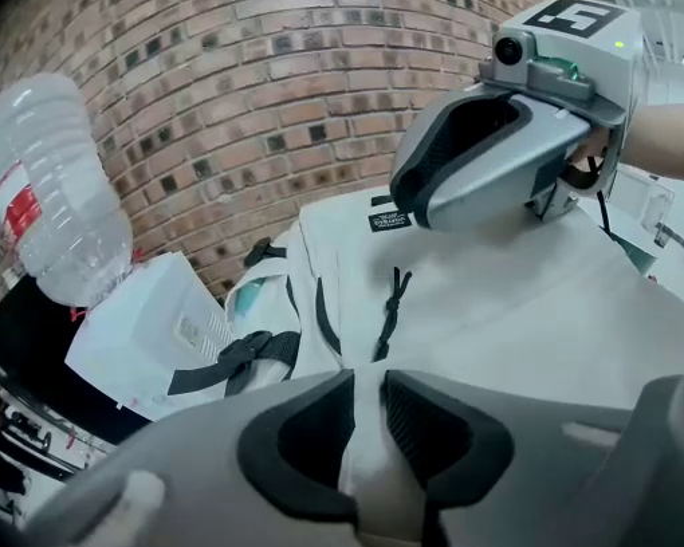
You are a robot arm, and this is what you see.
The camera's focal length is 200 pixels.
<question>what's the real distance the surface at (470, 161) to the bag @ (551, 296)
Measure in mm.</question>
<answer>150 millimetres</answer>
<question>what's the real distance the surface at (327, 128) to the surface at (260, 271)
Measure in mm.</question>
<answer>464 millimetres</answer>
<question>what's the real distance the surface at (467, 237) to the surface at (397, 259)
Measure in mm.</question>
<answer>77 millimetres</answer>
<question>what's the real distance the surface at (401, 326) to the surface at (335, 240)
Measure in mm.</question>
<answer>119 millimetres</answer>
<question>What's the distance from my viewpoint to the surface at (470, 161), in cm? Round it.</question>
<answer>7 centimetres</answer>
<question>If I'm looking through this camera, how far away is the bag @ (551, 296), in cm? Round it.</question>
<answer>12 centimetres</answer>
